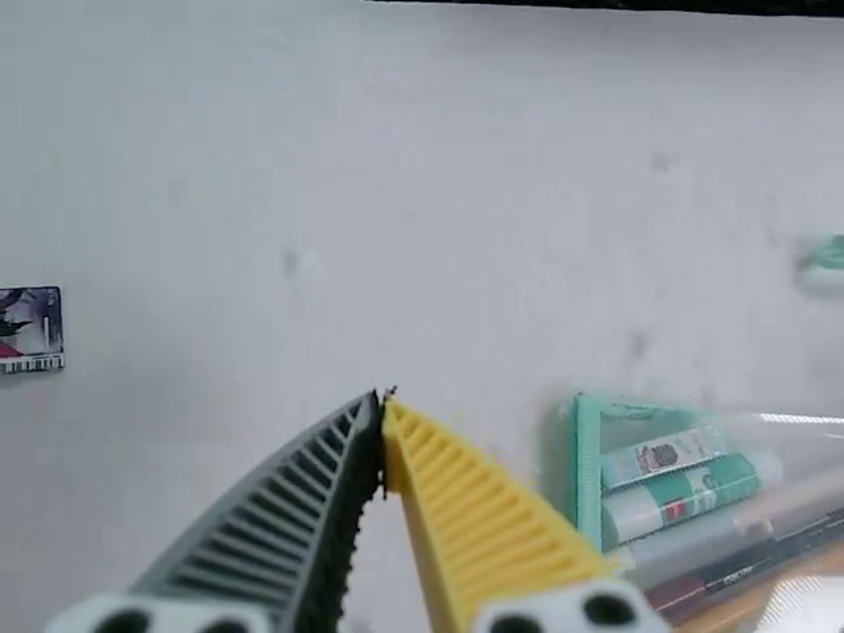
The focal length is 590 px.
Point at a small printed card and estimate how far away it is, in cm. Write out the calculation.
Position in the image: (29, 330)
Edges: (32, 286), (32, 371)
Span in pixels = 371 - 286 = 85 px
Physical span: about 4.9 cm
Depth = focal length * physical span / span in pixels = 590 * 4.9 / 85 = 34.0 cm
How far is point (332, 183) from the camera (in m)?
0.349
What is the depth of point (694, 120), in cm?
36.4
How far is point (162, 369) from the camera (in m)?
0.318
